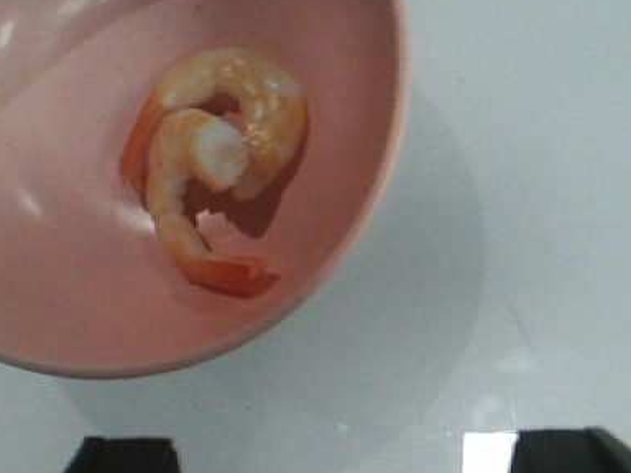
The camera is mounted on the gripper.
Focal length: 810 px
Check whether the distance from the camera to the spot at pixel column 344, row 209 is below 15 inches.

yes

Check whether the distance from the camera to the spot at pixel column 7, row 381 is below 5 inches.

no

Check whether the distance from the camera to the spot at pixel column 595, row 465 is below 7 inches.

yes

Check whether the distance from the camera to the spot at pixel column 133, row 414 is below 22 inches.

yes

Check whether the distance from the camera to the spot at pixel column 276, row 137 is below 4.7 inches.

no

